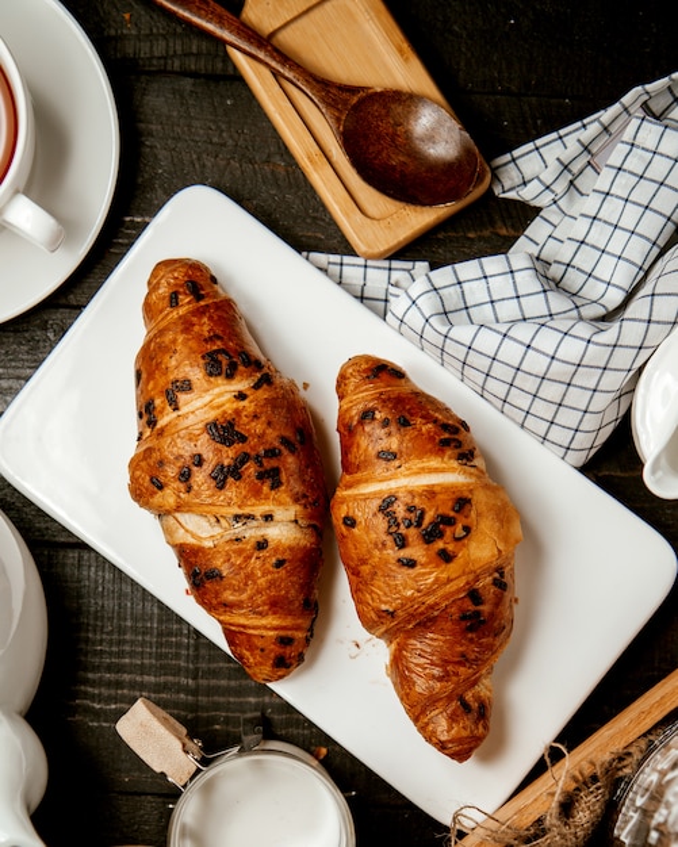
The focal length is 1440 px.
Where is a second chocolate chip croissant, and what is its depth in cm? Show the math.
Pixel: (228, 467)
Opposite edges: (171, 260), (284, 674)
Span in the image = √((284 − 171)² + (674 − 260)²) = 429 px
Real span ≈ 16.0 cm
Depth = focal length × real span / span in the image = 1440 × 16.0 / 429 = 53.7 cm
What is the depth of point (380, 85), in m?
0.58
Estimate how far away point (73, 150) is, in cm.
56.7
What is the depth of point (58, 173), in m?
0.57
